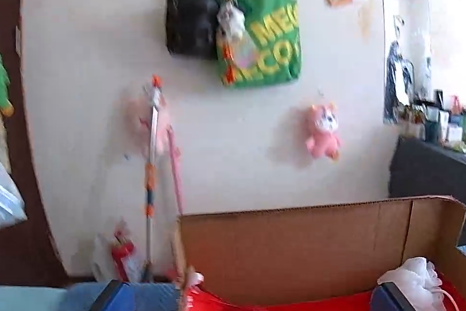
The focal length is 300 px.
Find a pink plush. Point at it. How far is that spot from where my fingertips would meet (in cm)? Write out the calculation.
Where the fingertips would meet: pixel (249, 278), depth ≈ 13.1 cm
Pink plush: pixel (324, 141), depth ≈ 122.8 cm
Forward = object depth − fingertip depth = 122.8 − 13.1 = 109.7 cm
Right of the fingertips ≈ 31.6 cm
Down from the fingertips ≈ -28.5 cm
Distance = √(forward² + right² + down²) = √(109.7² + 31.6² + (-28.5)²) = 117.7 cm
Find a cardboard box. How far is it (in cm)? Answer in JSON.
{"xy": [300, 255], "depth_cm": 34.1}
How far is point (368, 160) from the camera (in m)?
1.37
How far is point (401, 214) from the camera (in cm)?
33.5
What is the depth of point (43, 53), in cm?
100.1
